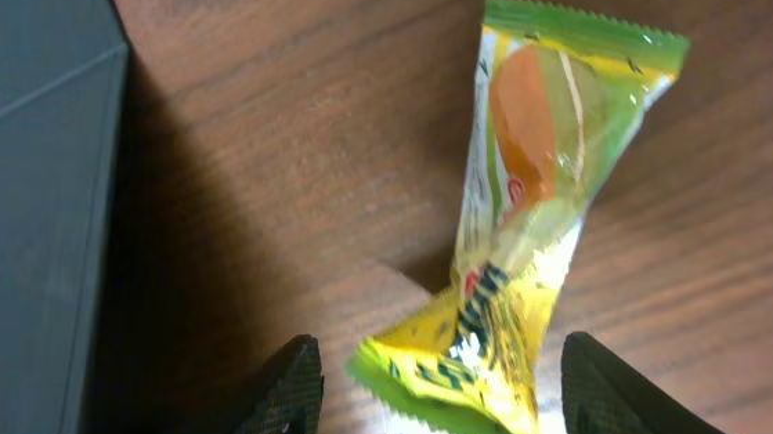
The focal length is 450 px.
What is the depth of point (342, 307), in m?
0.16
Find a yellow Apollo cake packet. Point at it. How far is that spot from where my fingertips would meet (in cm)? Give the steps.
Where the fingertips would meet: pixel (434, 368), depth ≈ 9.5 cm
Yellow Apollo cake packet: pixel (575, 68), depth ≈ 11.8 cm
Forward = object depth − fingertip depth = 11.8 − 9.5 = 2.3 cm
Right of the fingertips ≈ 3.7 cm
Down from the fingertips ≈ -7.1 cm
Straight-line distance = √(forward² + right² + down²) = √(2.3² + 3.7² + (-7.1)²) = 8.3 cm
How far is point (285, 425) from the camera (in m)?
0.07
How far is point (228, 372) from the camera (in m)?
0.17
